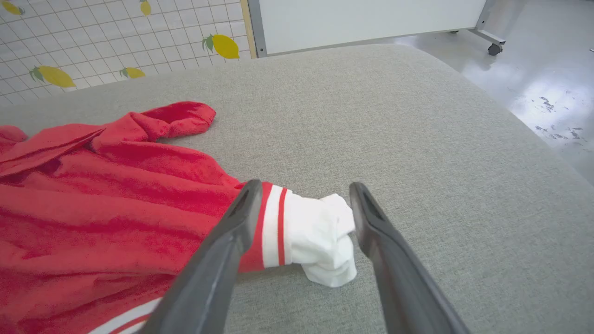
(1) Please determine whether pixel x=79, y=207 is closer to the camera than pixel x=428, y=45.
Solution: Yes
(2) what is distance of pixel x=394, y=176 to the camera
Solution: The range from the camera to pixel x=394, y=176 is 22.4 centimeters.
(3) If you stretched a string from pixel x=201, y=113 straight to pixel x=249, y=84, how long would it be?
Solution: The segment joining pixel x=201, y=113 and pixel x=249, y=84 has a length of 10.4 centimeters.
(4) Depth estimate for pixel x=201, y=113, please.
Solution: Relative to the camera, pixel x=201, y=113 sits at a depth of 25.9 centimeters.
